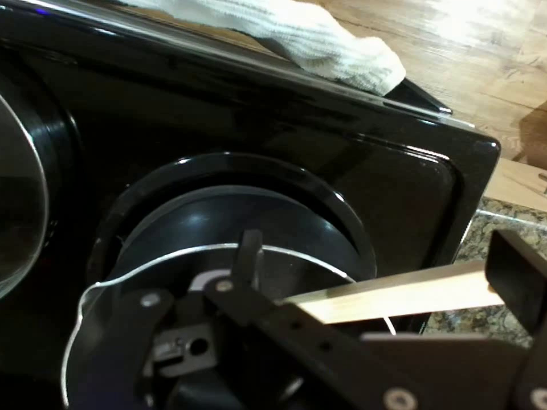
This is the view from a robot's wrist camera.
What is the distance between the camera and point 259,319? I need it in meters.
0.094 m.
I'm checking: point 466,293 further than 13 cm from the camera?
Yes.
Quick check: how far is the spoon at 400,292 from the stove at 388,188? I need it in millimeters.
137 mm.
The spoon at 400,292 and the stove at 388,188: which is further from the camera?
The stove.
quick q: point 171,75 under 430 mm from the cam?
Yes.
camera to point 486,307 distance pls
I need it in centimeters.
43.9 cm.
